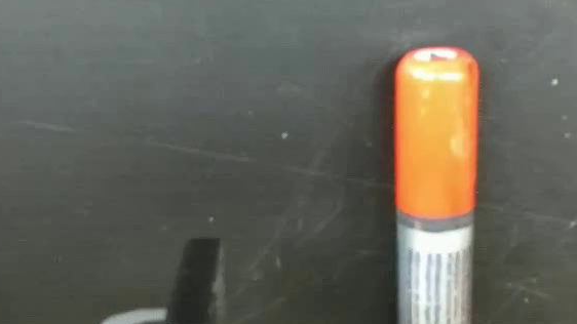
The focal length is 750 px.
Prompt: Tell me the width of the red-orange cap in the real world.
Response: About 2 cm.

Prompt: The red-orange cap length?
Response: About 4 cm.

